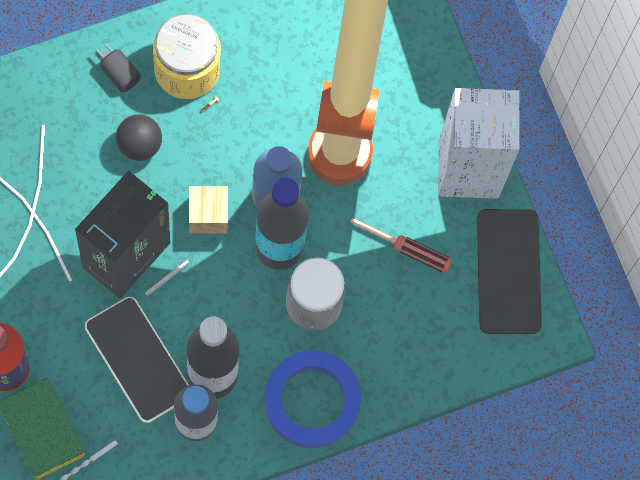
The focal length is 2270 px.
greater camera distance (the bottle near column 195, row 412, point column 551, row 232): point column 551, row 232
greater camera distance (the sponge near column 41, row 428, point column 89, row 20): point column 89, row 20
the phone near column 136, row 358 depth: 2.72 m
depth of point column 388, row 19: 2.86 m
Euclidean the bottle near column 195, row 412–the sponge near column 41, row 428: 0.20 m
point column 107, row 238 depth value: 2.58 m
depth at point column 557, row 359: 2.75 m
